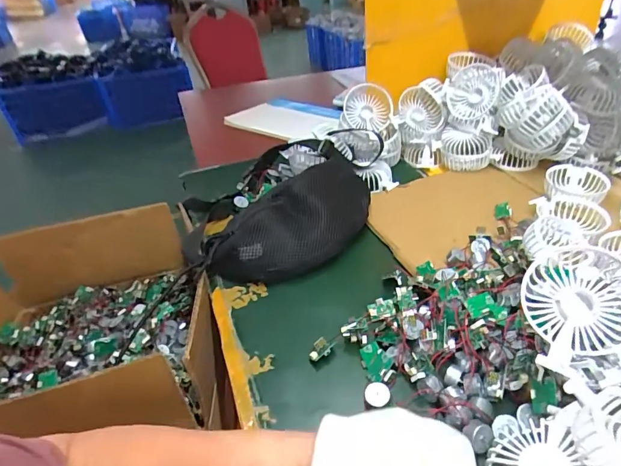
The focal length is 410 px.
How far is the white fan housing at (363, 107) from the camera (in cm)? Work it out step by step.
Edge pixels: (342, 110), (393, 110)
Physical span: about 9.6 cm
Span in the image = 393 - 342 = 51 px
Depth = focal length * physical span / span in the image = 410 * 9.6 / 51 = 77.2 cm
